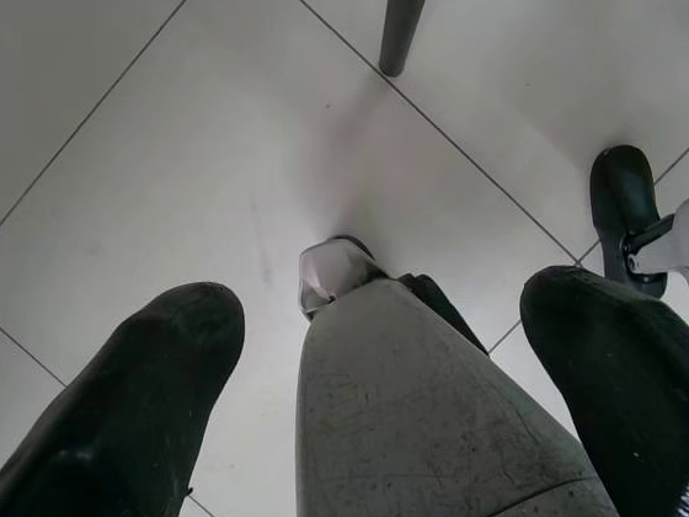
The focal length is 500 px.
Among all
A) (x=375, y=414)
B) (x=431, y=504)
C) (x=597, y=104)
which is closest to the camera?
(x=431, y=504)

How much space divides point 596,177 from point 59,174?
0.646 meters

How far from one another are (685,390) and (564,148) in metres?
0.590

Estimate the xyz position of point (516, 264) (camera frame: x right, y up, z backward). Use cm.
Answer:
(20.9, -0.6, -61.1)

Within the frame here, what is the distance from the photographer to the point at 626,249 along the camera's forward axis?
55.4 centimetres

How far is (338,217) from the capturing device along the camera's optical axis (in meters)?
0.613

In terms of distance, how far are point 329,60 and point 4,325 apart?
0.531 metres

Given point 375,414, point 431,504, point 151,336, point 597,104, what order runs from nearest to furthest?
point 151,336 → point 431,504 → point 375,414 → point 597,104

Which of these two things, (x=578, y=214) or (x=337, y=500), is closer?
(x=337, y=500)

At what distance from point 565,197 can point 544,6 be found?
0.728 feet

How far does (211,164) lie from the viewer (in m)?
0.607

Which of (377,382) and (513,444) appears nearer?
(513,444)

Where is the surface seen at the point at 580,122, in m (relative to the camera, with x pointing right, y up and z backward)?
(0.278, 0.161, -0.587)

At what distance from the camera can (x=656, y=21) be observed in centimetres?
56.8

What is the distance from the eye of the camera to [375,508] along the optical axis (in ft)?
0.349

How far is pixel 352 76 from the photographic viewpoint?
0.588 m

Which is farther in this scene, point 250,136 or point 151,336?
point 250,136

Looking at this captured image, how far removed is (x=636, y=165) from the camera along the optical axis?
562 mm

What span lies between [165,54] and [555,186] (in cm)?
49.3

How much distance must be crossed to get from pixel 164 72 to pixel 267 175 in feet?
0.573

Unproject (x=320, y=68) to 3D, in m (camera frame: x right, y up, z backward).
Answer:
(-0.028, 0.226, -0.588)

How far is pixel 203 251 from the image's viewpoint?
62.2cm

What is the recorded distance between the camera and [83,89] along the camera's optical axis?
0.598m
